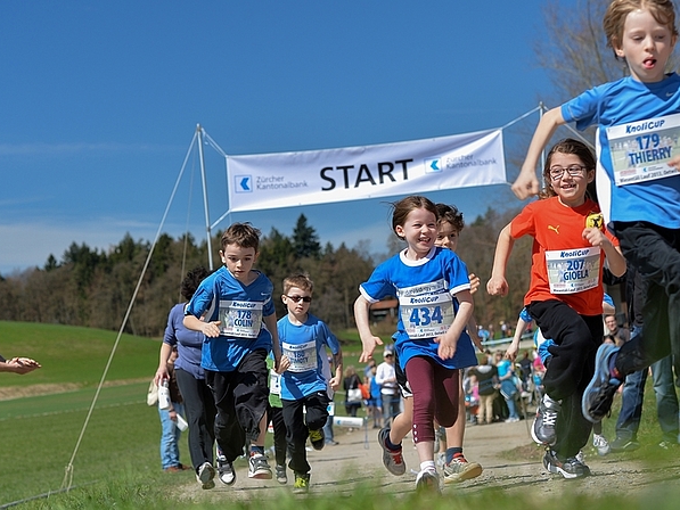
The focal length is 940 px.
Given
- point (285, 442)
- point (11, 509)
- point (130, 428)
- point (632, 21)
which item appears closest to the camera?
point (632, 21)

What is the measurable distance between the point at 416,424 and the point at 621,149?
2276mm

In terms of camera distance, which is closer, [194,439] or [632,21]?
[632,21]

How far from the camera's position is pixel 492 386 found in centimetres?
2079

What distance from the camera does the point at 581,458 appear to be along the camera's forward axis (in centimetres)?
660

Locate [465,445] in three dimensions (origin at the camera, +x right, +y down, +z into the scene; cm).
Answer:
(185, 282, 1388)

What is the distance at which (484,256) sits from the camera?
64.1m

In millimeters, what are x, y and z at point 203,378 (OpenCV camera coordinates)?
(-1301, 1176, 8943)

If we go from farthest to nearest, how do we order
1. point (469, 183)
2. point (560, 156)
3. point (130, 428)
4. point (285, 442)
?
1. point (130, 428)
2. point (469, 183)
3. point (285, 442)
4. point (560, 156)

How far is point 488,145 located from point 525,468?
756cm

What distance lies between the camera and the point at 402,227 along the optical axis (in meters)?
6.59

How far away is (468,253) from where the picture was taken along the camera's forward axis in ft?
228

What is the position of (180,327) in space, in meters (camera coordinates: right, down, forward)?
(-1.57, 0.71, 9.28)

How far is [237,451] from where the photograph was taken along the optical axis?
8.31m

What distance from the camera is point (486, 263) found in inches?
2485

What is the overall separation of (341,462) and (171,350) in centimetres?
366

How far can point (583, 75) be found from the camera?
26825 mm

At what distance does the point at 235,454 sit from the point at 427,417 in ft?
8.89

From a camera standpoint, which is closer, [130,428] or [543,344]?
[543,344]

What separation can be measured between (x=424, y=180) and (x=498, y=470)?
23.1ft

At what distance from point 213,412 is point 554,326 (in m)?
4.17

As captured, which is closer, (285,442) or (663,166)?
(663,166)

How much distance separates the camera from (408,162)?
14447 millimetres
